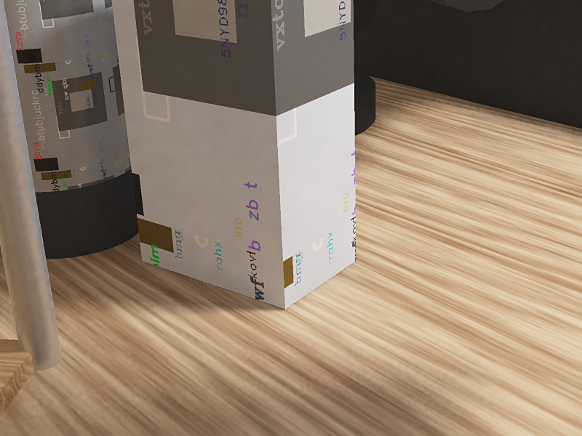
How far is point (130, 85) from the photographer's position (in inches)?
17.57

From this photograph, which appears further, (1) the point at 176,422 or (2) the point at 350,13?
(2) the point at 350,13

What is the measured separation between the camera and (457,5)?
524 mm

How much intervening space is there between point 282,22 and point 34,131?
0.520ft

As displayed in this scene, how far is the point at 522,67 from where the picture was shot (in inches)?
27.22

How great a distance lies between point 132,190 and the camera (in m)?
0.51

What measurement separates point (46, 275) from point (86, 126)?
0.383 ft

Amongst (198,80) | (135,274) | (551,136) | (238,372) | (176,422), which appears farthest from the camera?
(551,136)

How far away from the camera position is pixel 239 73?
15.75 inches

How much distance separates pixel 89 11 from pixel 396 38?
38.4 cm

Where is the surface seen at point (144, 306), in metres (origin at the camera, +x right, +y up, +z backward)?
(-0.072, -0.044, -0.445)

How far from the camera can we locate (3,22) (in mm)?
340

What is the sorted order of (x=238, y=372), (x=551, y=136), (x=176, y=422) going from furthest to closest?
(x=551, y=136)
(x=238, y=372)
(x=176, y=422)

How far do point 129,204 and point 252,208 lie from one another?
0.12m

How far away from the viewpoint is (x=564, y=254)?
479 mm

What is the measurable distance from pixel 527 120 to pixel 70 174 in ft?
1.20

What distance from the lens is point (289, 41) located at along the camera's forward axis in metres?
0.39

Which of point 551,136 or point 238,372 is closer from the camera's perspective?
point 238,372

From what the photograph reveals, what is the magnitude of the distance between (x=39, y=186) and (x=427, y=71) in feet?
1.30

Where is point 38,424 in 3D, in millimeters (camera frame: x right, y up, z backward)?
(-101, -82, -359)

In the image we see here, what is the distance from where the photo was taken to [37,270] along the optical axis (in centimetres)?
37.9

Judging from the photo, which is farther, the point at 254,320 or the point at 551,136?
the point at 551,136

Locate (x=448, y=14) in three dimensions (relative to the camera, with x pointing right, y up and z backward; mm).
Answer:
(128, 165, -733)
